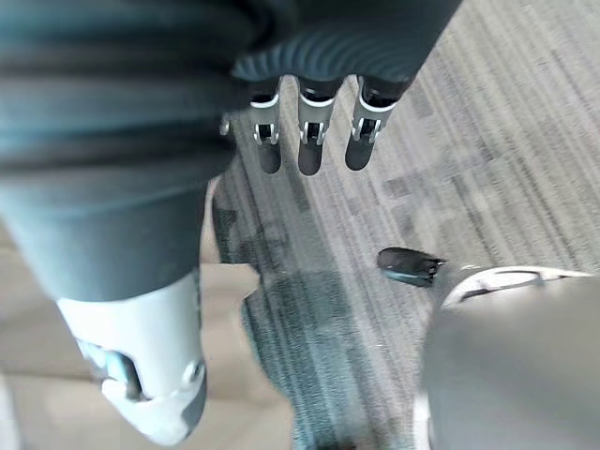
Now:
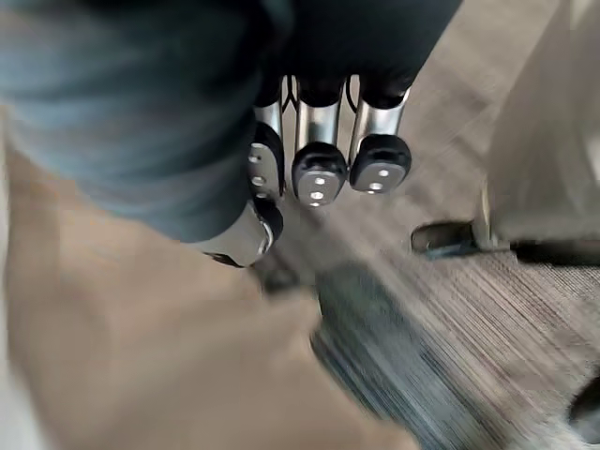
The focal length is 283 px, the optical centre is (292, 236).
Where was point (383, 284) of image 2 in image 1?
[340, 283]
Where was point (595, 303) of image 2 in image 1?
hidden
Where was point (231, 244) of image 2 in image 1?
moved
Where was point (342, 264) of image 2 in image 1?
[312, 252]
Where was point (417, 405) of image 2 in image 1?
[326, 393]
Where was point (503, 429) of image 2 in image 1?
[387, 438]
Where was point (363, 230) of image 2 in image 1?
[342, 228]
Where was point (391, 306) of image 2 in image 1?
[339, 304]
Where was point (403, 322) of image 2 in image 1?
[343, 322]
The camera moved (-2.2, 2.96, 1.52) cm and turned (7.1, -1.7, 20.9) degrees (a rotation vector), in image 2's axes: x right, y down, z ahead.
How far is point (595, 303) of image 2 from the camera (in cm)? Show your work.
Match in image 1: hidden, so can't triangulate
Estimated depth ≈ 46.5 cm
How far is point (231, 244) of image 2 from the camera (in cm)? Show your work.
Match in image 1: it moved, so can't triangulate
Estimated depth ≈ 11.0 cm
